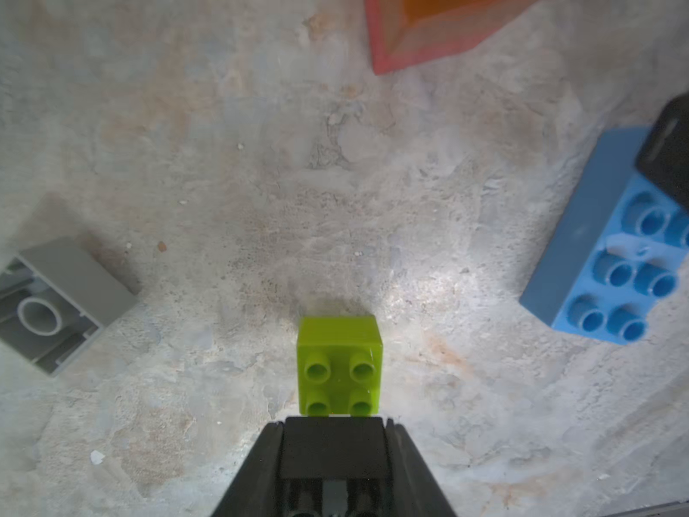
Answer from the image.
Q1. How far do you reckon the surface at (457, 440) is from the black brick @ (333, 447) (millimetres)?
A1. Around 95 millimeters.

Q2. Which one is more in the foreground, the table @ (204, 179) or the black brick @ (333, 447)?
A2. The black brick.

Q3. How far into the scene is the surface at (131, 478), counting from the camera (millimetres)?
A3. Around 140 millimeters.

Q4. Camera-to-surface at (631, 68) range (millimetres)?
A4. Around 93 millimeters.

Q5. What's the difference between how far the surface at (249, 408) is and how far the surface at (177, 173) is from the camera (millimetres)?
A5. Around 32 millimeters.

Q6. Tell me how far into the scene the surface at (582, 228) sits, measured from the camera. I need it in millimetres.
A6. Around 97 millimeters.

